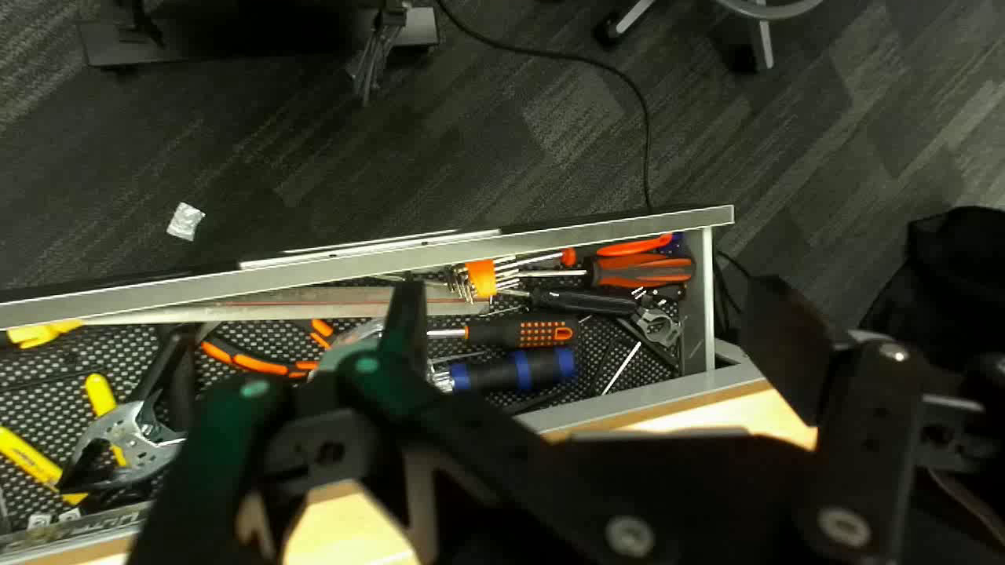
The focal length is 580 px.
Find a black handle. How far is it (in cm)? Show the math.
Position in the image: (531, 369)
Opposite edges: (452, 376), (575, 366)
Apparent size = √((575 − 452)² + (376 − 366)²) = 123 px
True size ≈ 11.9 cm
Depth = focal length × true size ÷ apparent size = 580 × 11.9 ÷ 123 = 56.1 cm
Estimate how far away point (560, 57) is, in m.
1.22
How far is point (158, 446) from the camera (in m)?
0.46
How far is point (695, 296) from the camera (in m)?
0.58
